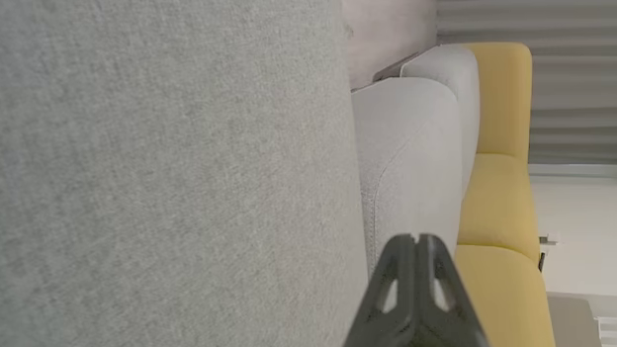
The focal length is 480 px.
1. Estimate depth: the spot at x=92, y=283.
Maybe 142 millimetres.
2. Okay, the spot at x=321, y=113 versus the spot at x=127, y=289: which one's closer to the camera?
Should be the spot at x=127, y=289.
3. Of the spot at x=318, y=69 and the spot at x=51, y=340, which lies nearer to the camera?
The spot at x=51, y=340 is nearer.
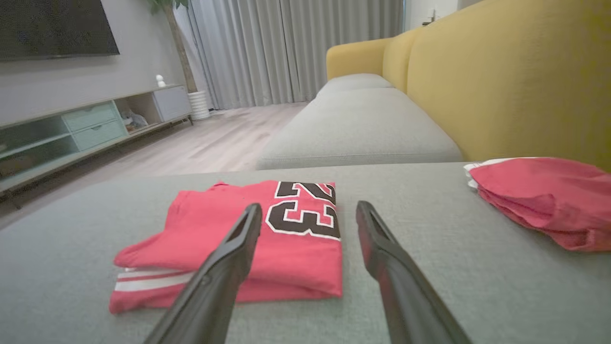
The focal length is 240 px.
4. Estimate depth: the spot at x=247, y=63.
Maybe 3374 millimetres.
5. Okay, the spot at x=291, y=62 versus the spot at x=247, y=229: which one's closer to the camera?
Should be the spot at x=247, y=229.
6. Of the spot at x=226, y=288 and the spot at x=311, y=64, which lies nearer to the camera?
The spot at x=226, y=288 is nearer.
